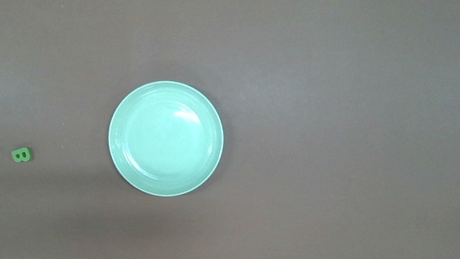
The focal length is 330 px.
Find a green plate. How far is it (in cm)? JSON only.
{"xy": [165, 139], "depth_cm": 58.4}
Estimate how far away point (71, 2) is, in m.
0.558
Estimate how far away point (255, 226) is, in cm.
60.6
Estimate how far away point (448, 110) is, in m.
0.575
